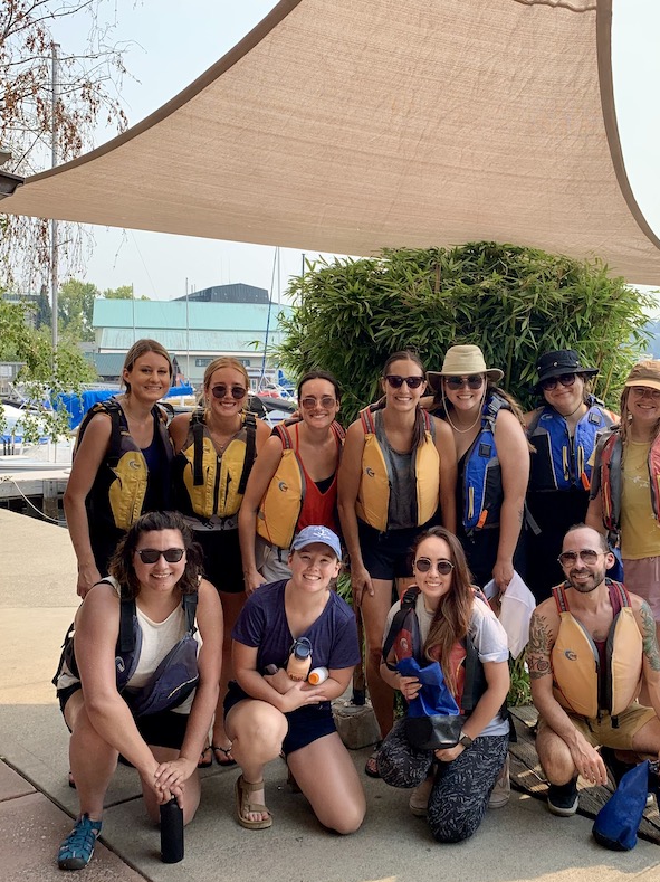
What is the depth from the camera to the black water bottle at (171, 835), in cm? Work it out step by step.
Opposite edges: (172, 798), (171, 864)
Physical size across the line of sight: about 21.5 cm
Size in pixels = sqrt((172 - 171)^2 + (864 - 798)^2) = 66 px
Focal length: about 910 px
Depth = focal length * physical size / size in pixels = 910 * 21.5 / 66 = 296.4 cm
